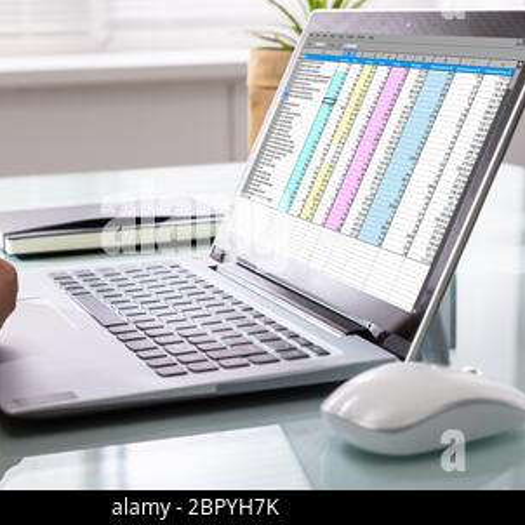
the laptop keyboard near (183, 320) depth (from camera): 1.088 m
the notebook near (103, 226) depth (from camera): 1.426 m
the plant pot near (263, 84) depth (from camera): 1.555 m
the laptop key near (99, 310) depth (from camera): 1.132 m
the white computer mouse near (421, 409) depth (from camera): 0.898 m
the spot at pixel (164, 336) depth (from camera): 1.056 m
